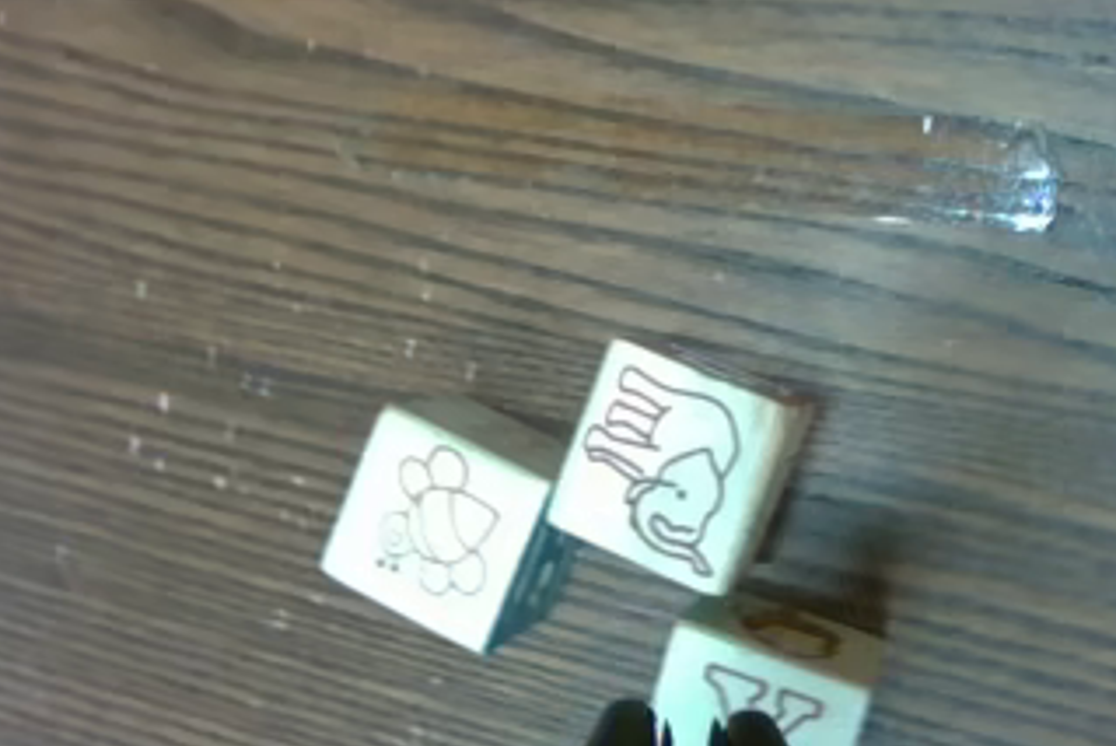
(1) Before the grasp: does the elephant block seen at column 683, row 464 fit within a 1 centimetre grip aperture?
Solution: No.
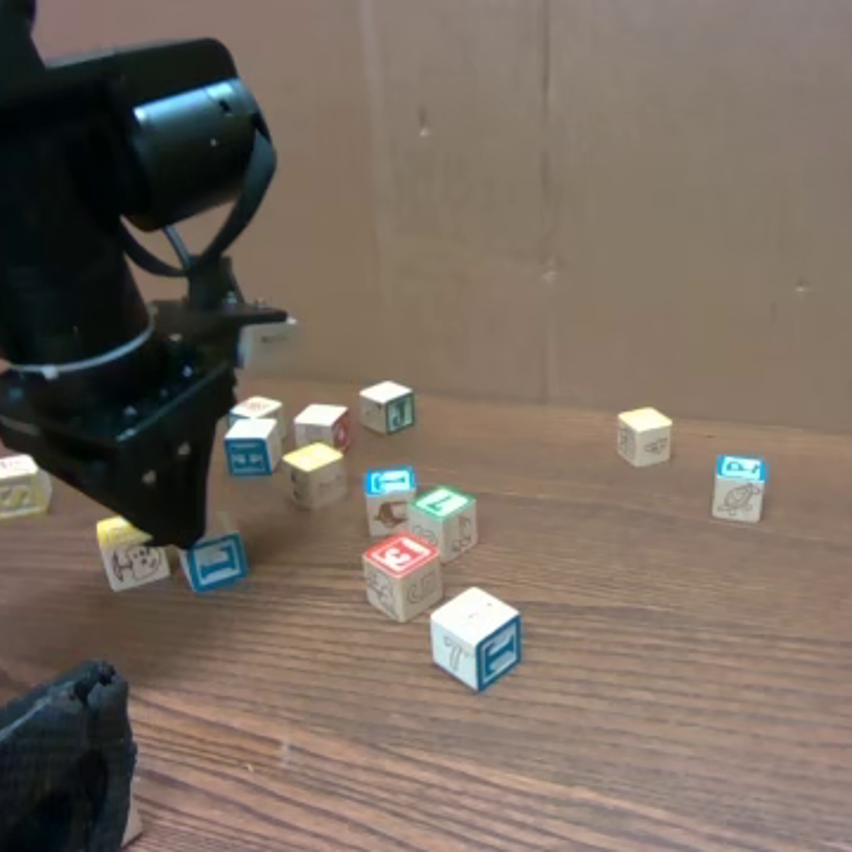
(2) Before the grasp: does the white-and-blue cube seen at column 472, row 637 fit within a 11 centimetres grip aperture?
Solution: Yes.
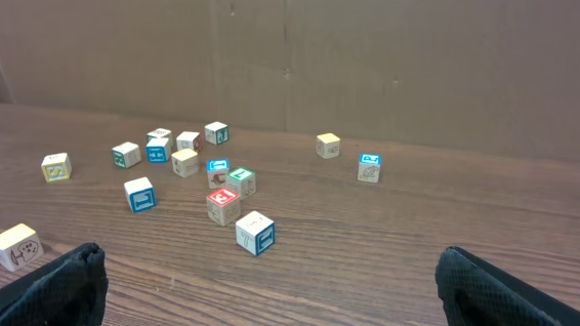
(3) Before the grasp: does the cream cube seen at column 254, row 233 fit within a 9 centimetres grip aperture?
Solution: Yes.
